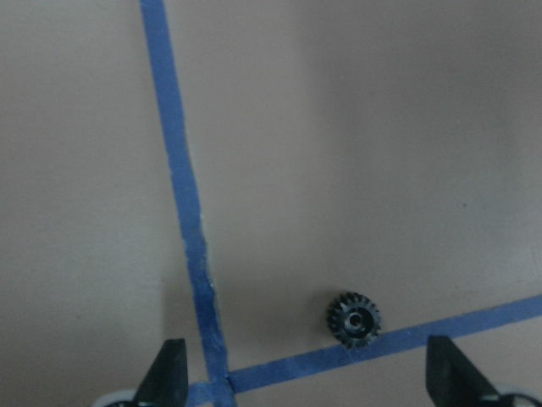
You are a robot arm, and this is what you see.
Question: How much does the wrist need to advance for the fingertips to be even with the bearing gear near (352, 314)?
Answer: 0.011 metres

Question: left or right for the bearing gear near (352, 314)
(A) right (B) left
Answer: A

